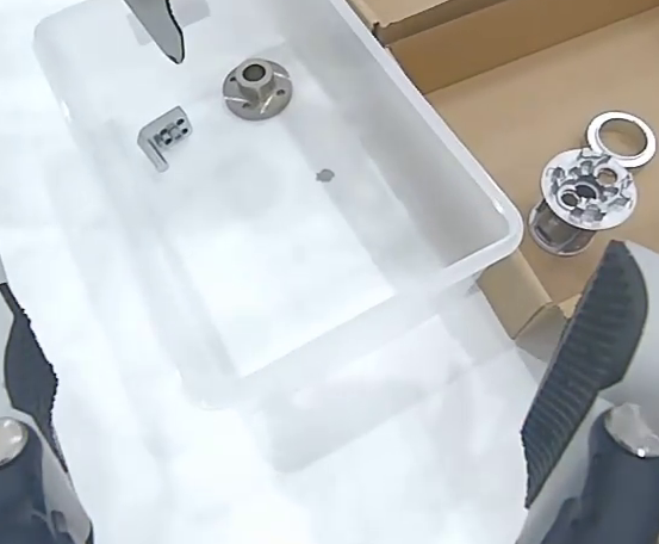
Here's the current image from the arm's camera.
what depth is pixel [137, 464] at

35.3 cm

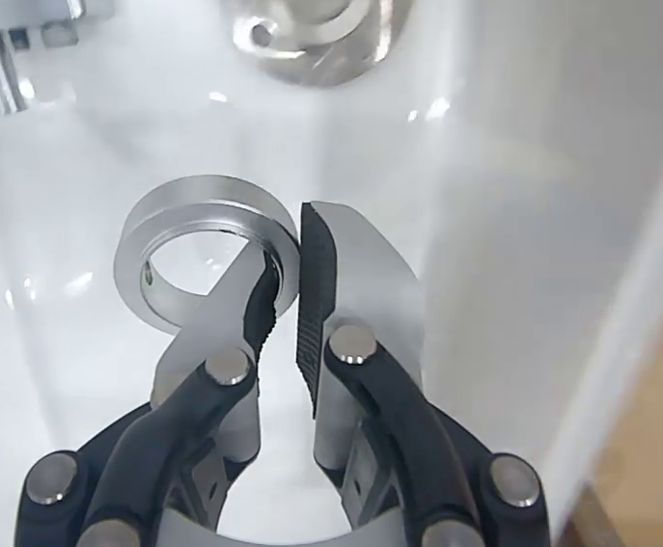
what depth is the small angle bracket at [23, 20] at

11.8 cm

